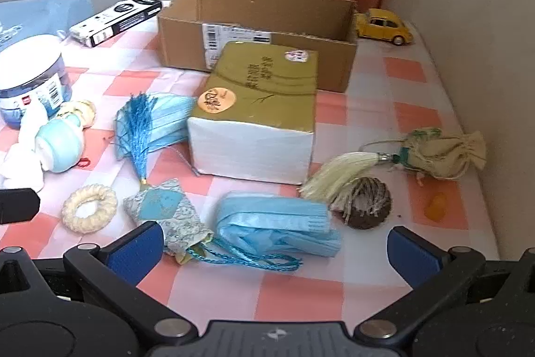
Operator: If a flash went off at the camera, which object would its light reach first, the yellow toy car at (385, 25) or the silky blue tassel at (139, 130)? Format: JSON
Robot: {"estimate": "the silky blue tassel"}
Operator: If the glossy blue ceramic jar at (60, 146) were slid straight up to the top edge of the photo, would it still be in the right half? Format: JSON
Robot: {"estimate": "no"}
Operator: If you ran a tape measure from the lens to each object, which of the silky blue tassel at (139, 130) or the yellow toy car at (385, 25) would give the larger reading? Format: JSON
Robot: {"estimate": "the yellow toy car"}
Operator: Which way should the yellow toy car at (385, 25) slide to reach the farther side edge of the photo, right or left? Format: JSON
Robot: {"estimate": "left"}
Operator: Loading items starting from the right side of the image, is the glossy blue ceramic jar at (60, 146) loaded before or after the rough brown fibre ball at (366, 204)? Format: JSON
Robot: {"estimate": "after"}
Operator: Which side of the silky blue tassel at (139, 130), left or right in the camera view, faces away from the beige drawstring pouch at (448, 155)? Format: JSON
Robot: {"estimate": "left"}
